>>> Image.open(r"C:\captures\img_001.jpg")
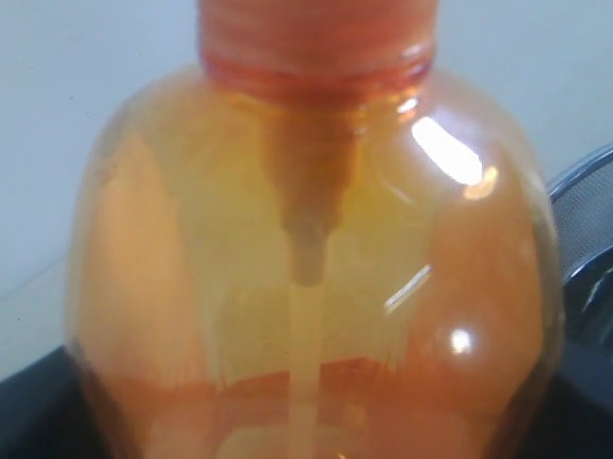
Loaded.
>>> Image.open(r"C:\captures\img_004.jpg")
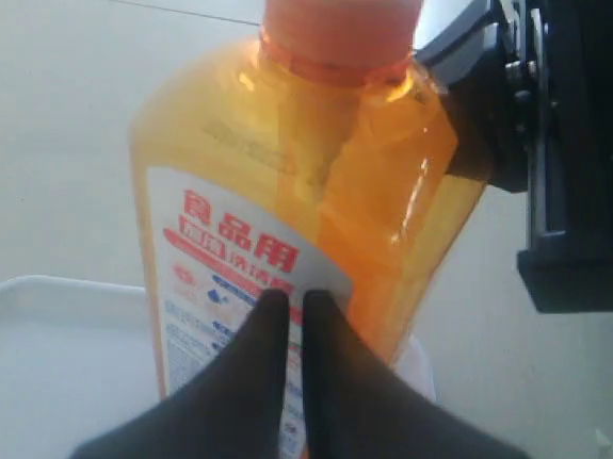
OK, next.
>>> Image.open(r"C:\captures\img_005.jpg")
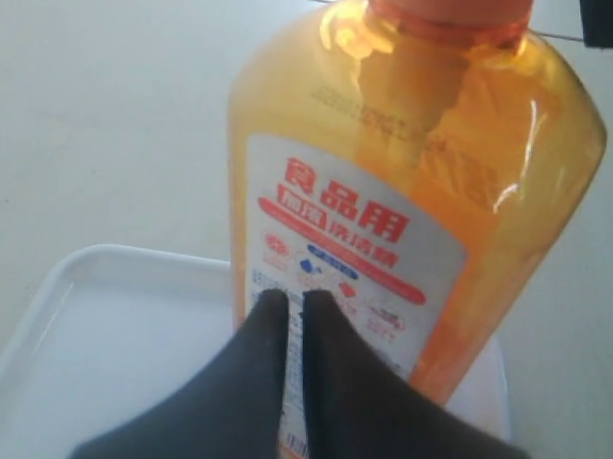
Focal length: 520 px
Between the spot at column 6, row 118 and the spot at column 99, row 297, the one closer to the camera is the spot at column 99, row 297.
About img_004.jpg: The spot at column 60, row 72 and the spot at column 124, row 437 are 46.3cm apart.
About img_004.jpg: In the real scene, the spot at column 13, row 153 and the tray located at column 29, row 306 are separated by 13.5cm, point to point.
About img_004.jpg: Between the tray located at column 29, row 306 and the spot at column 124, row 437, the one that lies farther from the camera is the tray located at column 29, row 306.
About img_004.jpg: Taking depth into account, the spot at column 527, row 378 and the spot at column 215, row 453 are 29.4cm apart.
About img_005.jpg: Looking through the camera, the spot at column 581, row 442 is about 27.5cm away.
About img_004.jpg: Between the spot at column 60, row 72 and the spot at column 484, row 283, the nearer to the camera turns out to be the spot at column 484, row 283.
